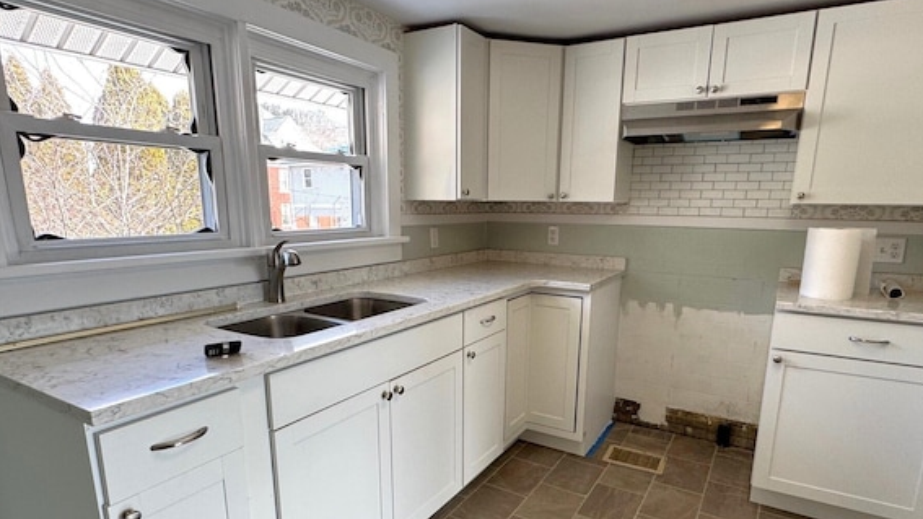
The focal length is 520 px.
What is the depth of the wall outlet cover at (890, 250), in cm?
247.7
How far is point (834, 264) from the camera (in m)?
2.211
